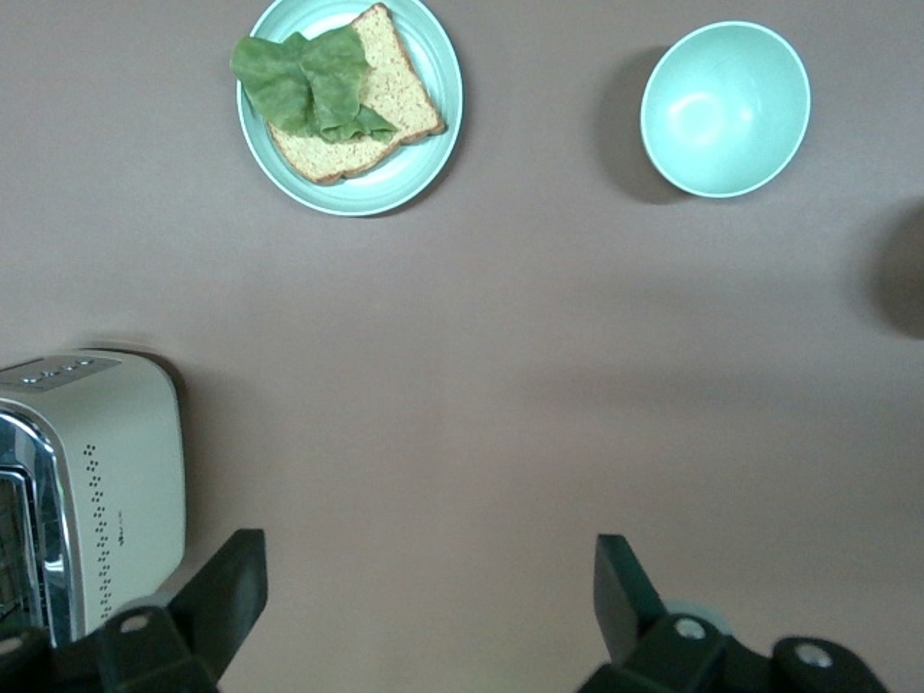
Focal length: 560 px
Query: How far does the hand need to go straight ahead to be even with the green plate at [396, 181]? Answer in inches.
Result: around 14.5 inches
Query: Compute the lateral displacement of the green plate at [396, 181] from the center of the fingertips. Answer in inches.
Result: 2.2 inches left
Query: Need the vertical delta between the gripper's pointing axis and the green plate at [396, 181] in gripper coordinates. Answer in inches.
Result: 7.4 inches up
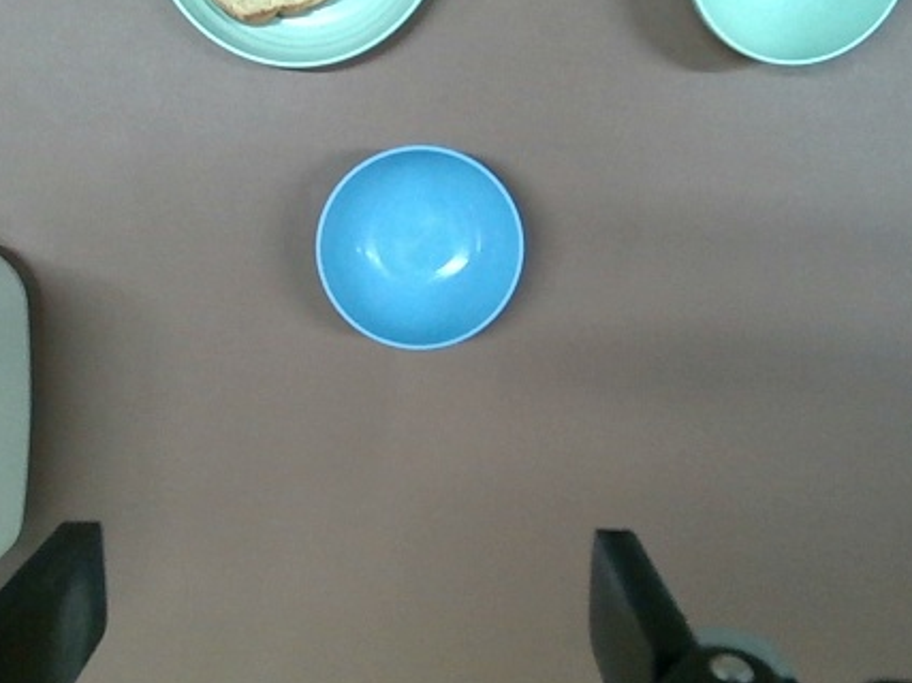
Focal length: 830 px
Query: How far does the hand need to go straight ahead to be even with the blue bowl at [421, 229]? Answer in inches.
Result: around 16.8 inches
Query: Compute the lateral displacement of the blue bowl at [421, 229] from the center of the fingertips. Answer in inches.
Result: 0.9 inches right
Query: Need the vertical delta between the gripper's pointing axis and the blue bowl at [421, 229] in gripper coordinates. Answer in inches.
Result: 1.9 inches up
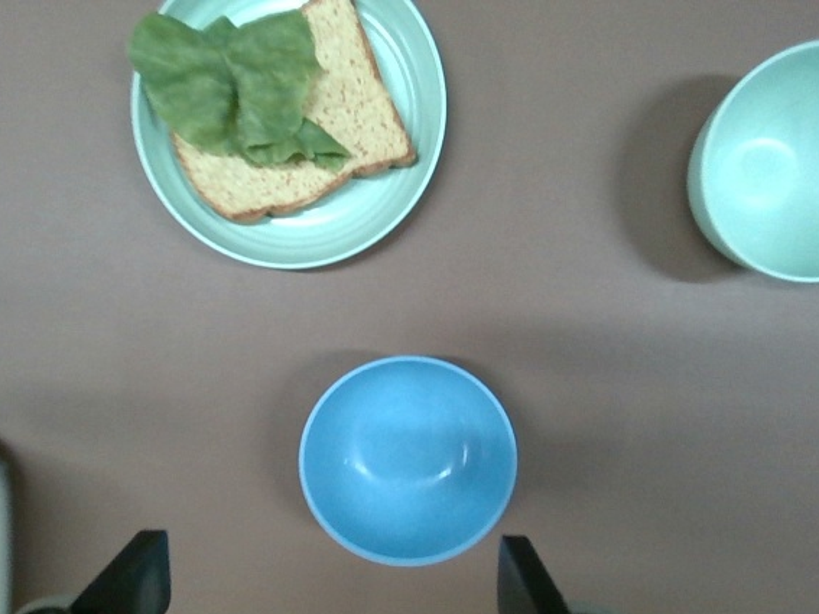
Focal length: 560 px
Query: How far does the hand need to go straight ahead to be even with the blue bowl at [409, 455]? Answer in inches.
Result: around 9.0 inches
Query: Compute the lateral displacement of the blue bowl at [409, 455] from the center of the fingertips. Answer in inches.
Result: 1.5 inches right
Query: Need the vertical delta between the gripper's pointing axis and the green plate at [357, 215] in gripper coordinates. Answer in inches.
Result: 5.3 inches up
